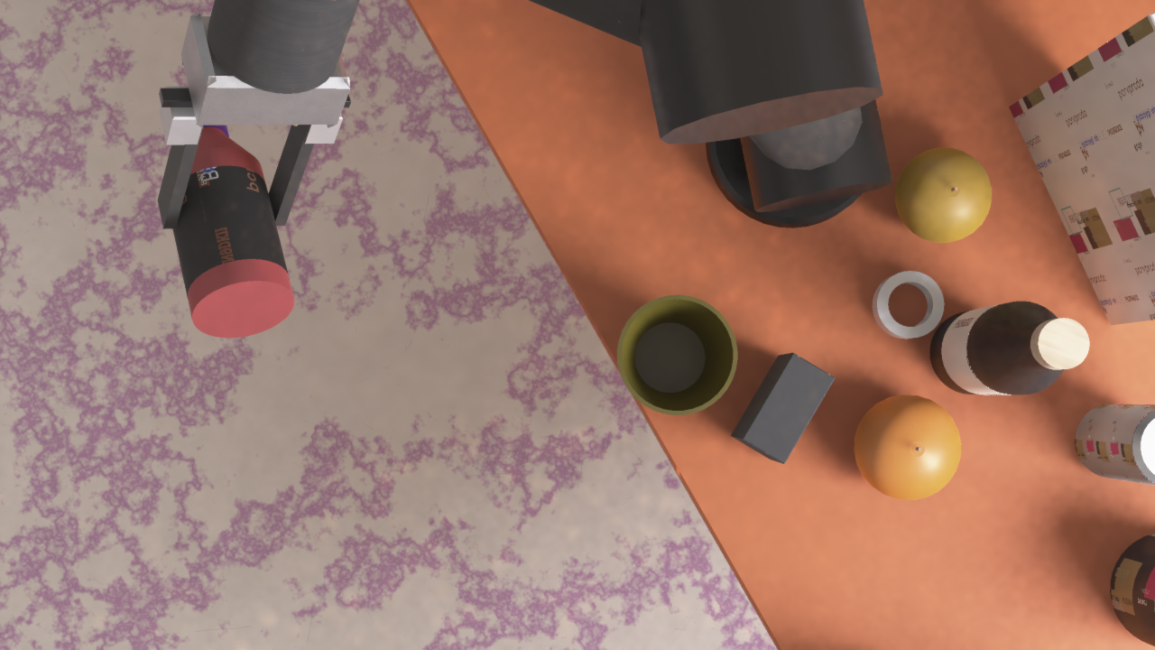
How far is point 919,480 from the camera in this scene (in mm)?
1155

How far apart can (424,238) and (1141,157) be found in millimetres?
1227

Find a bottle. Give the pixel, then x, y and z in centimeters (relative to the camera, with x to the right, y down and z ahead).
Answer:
(230, 242), at (-19.8, -4.7, 96.9)

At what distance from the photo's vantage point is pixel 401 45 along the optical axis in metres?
2.14

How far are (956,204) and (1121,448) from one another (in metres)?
0.20

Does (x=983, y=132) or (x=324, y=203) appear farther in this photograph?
(x=324, y=203)

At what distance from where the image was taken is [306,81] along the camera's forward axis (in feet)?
2.89

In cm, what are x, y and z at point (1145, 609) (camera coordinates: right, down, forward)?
(38.0, 19.0, 113.4)

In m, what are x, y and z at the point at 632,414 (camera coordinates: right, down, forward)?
(0.068, 0.112, 2.123)

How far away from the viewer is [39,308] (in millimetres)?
2127

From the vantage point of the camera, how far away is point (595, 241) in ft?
4.01

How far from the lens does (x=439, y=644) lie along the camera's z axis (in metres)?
2.11

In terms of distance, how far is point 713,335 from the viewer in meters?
1.17

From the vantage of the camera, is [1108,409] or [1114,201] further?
[1108,409]

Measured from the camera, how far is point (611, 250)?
1223 mm

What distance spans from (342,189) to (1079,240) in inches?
44.87

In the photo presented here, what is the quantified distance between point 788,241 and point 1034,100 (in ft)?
0.64

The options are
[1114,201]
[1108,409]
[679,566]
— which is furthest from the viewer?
[679,566]
